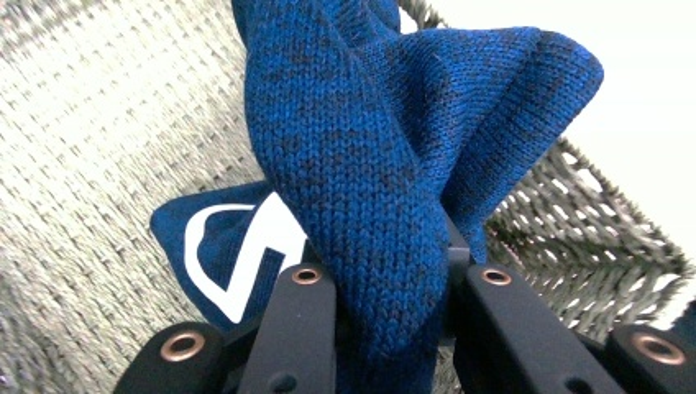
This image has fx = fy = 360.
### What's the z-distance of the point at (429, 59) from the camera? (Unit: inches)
3.5 in

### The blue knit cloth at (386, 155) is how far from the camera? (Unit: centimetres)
7.7 cm

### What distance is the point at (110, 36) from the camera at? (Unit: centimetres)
25.2 cm

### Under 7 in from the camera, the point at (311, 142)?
yes

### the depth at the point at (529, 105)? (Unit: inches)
3.4 in

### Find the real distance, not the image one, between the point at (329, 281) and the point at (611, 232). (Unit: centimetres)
14.3 cm

